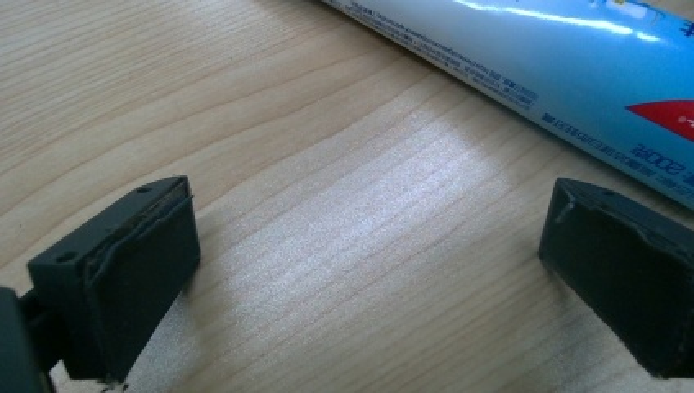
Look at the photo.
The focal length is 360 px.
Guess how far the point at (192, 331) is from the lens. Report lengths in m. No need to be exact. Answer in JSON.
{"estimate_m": 0.09}
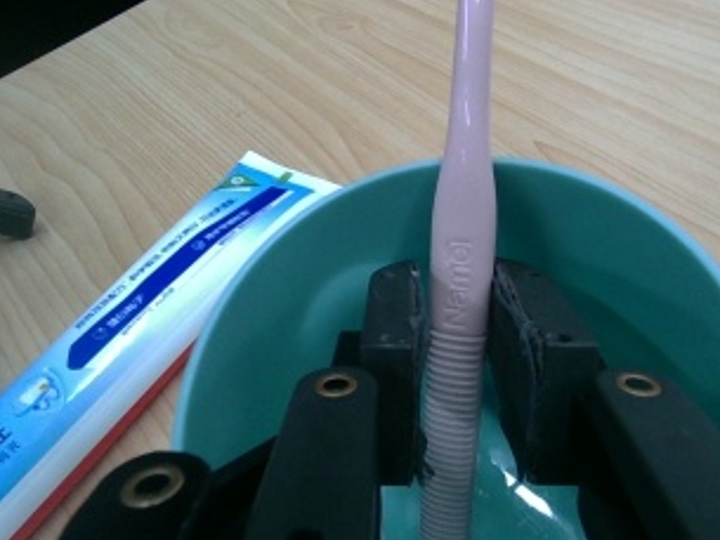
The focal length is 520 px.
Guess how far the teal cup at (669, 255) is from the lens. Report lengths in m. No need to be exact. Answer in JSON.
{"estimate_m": 0.08}
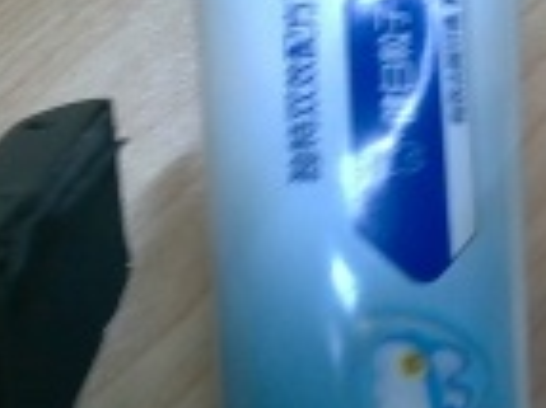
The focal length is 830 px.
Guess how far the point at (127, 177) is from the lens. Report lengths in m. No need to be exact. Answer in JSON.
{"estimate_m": 0.13}
